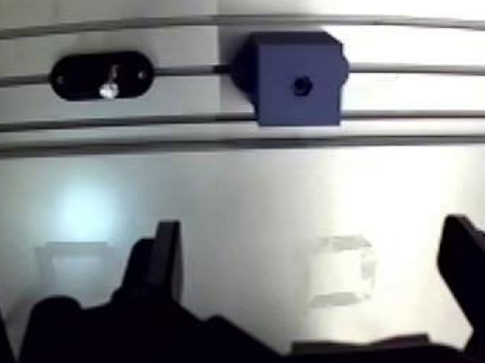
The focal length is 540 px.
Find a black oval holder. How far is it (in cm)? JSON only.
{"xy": [105, 74], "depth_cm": 50.9}
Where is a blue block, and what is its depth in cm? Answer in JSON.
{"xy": [289, 63], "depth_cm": 45.3}
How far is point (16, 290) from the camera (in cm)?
60.7
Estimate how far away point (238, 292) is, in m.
0.613
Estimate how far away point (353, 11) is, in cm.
50.2
